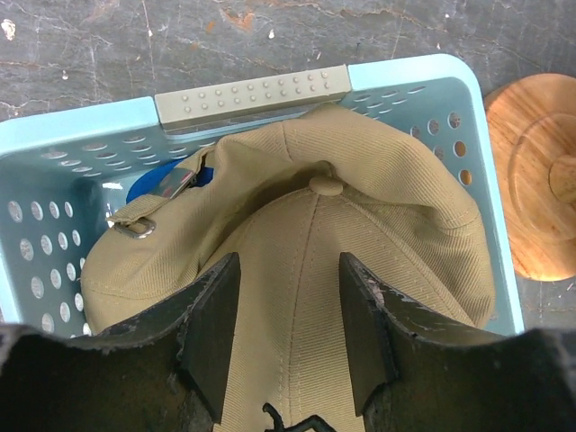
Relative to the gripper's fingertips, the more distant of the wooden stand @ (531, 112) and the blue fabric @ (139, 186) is the wooden stand.
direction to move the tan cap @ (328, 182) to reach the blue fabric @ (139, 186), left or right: left
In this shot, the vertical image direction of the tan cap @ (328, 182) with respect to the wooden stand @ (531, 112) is down.
